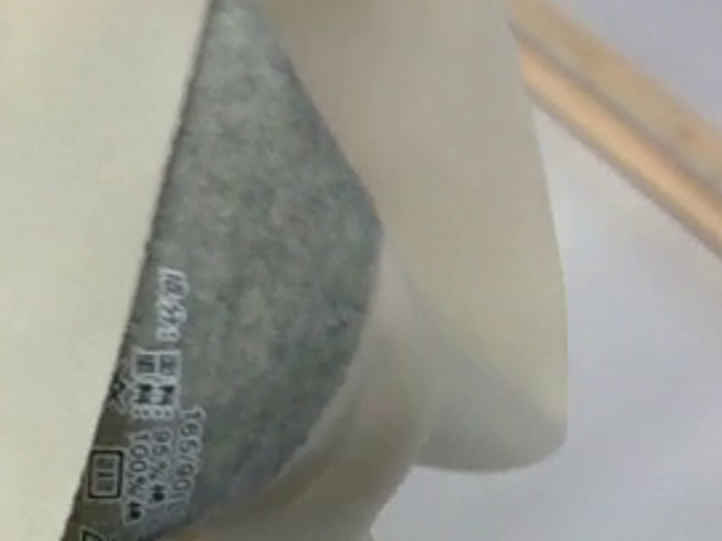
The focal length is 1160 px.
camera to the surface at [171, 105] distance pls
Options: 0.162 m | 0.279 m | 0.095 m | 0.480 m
0.095 m
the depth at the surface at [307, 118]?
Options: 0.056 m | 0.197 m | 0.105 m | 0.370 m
0.105 m
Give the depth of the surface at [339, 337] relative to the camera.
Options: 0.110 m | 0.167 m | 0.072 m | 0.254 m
0.110 m
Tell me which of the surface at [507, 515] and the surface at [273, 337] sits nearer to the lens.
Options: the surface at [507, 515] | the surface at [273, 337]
the surface at [273, 337]
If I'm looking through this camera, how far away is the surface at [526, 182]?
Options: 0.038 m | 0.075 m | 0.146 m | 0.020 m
0.146 m
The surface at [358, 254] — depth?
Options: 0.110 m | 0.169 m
0.110 m
